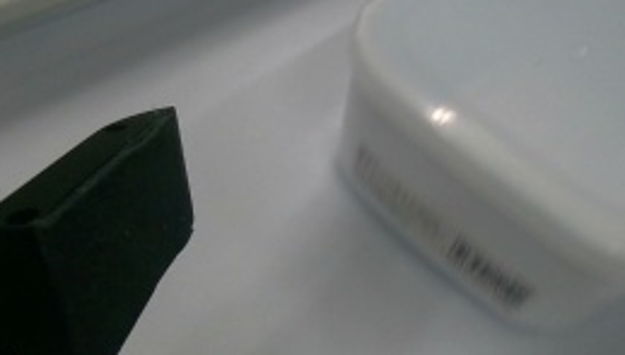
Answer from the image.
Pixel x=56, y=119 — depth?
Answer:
Roughly 0.197 metres.
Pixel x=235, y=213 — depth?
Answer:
Roughly 0.183 metres.
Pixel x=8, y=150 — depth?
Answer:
Roughly 0.189 metres.
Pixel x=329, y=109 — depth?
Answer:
Roughly 0.213 metres.
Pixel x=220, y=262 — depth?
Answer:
Roughly 0.173 metres.
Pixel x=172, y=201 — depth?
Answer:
Roughly 0.095 metres.
